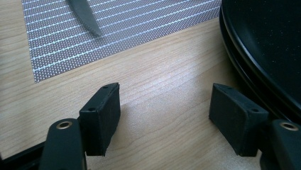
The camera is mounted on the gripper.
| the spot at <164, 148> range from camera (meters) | 0.095 |
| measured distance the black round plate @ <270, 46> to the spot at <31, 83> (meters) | 0.179 |
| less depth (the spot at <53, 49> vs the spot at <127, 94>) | spot at <127, 94> |
